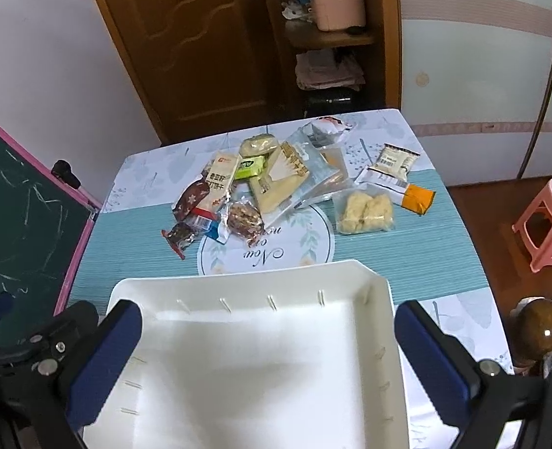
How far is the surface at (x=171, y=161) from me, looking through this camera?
Depth: 24.5 in.
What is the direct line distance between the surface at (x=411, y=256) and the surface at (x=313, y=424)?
It comes to 9.6 in.
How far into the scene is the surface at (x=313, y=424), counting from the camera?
10.6 in.
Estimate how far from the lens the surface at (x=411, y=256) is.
That's 14.8 in.
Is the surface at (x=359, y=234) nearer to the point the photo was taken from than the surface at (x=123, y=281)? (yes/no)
No.
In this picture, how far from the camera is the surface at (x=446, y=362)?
Its depth is about 2.9 in.
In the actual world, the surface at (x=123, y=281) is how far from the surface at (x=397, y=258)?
I'd say 13.8 in.
